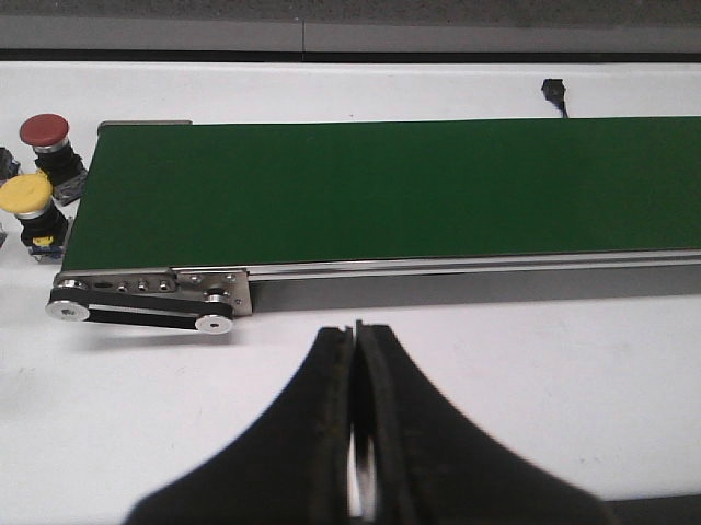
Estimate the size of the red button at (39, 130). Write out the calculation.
Physical span ≈ 3.8 cm
Edge pixels: (20, 130), (68, 130)
Span in pixels = 68 - 20 = 48 px
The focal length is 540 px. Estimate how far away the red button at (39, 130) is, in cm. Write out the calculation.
Depth = focal length × physical span / span in pixels = 540 × 3.8 / 48 = 42.8 cm
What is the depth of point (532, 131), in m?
0.483
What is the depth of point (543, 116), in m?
0.605
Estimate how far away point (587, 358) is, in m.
0.433
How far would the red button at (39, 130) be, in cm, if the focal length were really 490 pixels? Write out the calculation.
Depth = focal length × physical span / span in pixels = 490 × 3.8 / 48 = 38.8 cm
